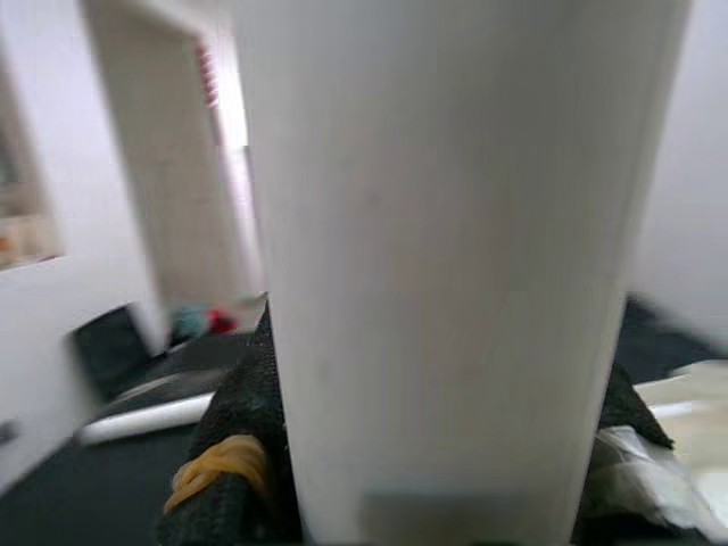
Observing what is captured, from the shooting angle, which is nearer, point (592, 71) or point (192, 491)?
point (592, 71)

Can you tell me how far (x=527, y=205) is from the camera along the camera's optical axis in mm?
49

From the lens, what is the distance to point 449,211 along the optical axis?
0.049 m

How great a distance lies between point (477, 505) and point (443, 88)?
0.054m

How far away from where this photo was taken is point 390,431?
0.060 metres

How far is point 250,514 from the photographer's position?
65 millimetres

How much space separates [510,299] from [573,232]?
0.010 m

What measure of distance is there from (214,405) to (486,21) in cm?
6.5

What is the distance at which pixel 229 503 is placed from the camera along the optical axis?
64 millimetres

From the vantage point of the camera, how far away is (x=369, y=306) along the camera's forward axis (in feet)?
0.179

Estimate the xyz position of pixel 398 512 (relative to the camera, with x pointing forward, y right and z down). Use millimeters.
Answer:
(64, 5, 34)

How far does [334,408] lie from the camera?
2.41 inches

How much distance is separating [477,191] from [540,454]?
0.123 feet

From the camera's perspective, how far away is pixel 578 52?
0.044 m

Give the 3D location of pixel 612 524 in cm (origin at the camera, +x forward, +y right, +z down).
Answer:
(6.8, 3.7, 3.8)

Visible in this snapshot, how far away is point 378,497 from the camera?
0.064 m

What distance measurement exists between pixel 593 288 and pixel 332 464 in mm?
42

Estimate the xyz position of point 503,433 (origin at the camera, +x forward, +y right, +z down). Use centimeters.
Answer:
(5.9, 1.8, 2.2)

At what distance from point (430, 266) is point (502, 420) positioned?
0.023 meters
